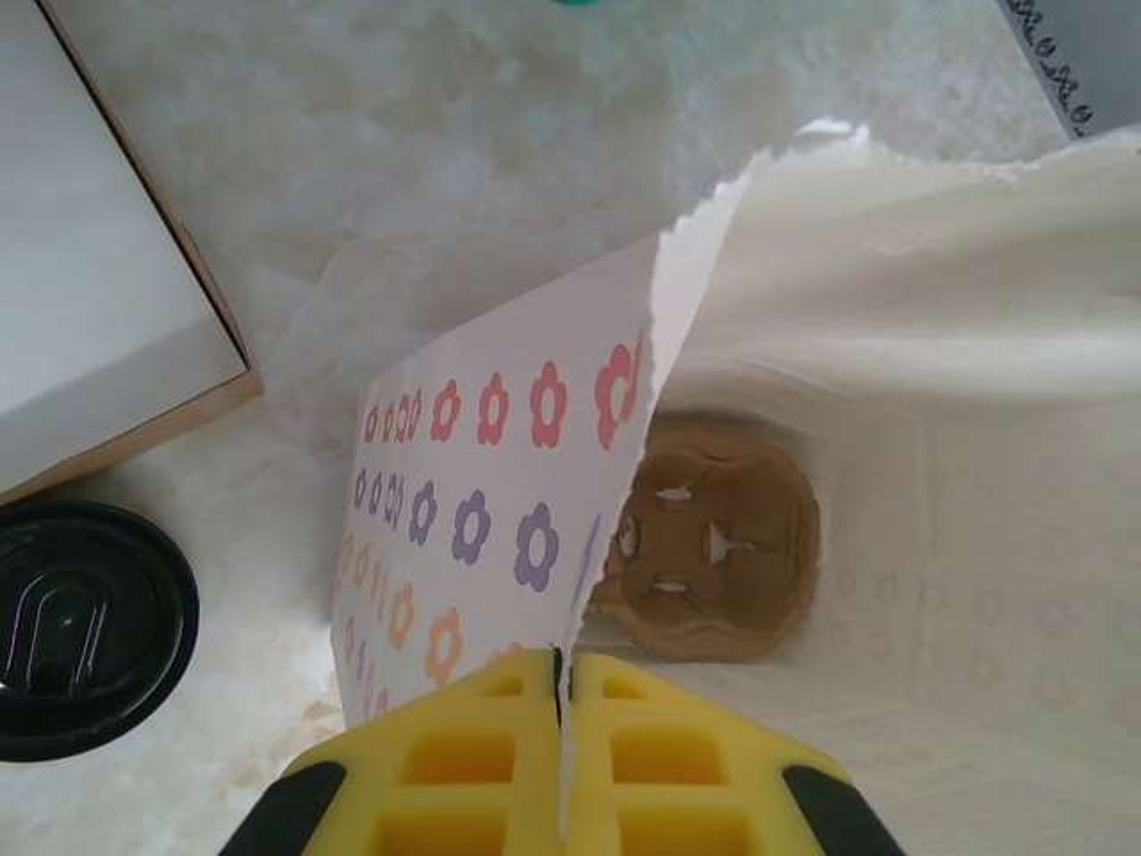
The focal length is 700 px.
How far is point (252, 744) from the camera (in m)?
0.293
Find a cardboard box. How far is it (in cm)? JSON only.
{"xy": [125, 355], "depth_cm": 27.9}
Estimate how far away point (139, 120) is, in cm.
30.0
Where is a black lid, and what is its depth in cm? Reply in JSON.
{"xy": [97, 587], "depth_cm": 26.0}
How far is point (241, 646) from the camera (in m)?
0.295
